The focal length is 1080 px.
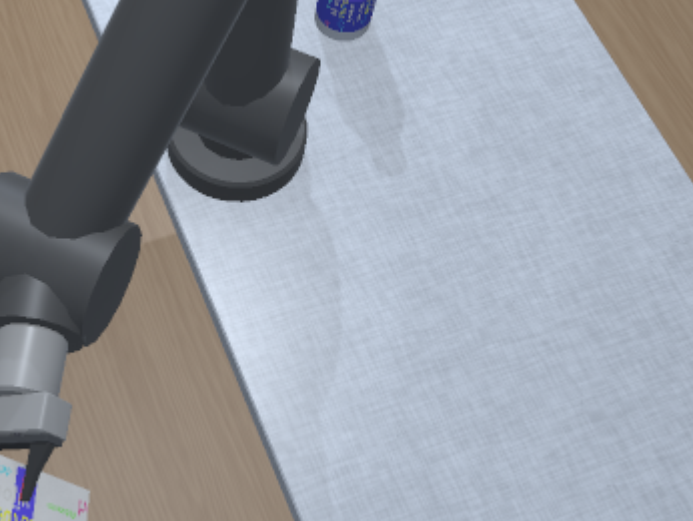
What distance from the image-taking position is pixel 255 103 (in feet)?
3.27

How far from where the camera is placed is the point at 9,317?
0.82 meters

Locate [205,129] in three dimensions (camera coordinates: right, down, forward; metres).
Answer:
(-0.135, -0.125, 1.027)

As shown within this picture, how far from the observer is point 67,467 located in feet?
6.03

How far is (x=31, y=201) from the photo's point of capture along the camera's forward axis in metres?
0.84

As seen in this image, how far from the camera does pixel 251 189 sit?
1.08m

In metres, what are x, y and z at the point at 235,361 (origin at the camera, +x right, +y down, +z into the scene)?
(-0.105, 0.096, 1.019)

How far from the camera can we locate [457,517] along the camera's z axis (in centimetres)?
98.0

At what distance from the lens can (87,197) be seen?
0.82 meters

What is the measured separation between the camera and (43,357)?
2.689 feet

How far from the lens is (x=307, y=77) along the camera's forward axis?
101.5 cm
